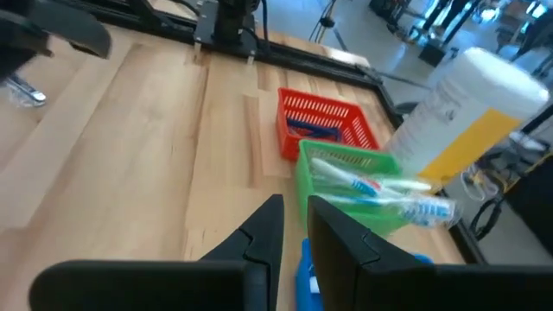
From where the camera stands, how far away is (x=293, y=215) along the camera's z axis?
35.6cm

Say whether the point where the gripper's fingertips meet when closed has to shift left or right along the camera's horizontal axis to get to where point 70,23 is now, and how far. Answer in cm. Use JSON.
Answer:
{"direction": "left", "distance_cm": 14.3}

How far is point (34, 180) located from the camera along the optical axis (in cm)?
28.3

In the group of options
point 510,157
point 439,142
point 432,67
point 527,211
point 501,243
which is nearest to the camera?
point 439,142

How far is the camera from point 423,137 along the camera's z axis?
0.369m

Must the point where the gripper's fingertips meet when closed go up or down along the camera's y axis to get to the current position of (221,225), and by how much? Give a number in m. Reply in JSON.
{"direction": "down", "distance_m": 0.059}

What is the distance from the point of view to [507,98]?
0.299 meters

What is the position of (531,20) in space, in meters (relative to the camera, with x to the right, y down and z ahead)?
(3.614, -1.922, 3.912)

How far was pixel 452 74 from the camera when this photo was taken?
0.335 m

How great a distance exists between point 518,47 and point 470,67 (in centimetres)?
519.0

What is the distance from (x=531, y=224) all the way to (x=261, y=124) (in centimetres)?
231.6

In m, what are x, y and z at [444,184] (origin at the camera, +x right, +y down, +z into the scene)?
(0.246, 0.039, 0.403)

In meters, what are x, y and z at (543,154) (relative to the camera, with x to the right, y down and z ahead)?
(2.298, -0.027, 2.376)

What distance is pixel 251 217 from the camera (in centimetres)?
8.2

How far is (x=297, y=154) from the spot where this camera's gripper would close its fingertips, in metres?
0.301

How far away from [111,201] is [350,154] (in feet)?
0.991

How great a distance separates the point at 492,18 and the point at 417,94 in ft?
8.697

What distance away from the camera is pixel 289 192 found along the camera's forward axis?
1.248 feet

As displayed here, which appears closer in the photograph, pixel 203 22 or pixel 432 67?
pixel 203 22

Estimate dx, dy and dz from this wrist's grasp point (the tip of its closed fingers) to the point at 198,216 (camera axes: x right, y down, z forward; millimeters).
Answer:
(-96, 48, 204)

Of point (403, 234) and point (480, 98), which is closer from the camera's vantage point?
point (480, 98)

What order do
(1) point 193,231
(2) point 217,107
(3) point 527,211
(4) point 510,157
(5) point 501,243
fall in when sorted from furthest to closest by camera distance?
(4) point 510,157 > (3) point 527,211 > (5) point 501,243 > (2) point 217,107 > (1) point 193,231

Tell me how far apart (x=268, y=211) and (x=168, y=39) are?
0.552m

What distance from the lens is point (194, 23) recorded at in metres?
0.578

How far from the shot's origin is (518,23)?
13.079 ft

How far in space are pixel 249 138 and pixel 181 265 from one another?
0.394 metres
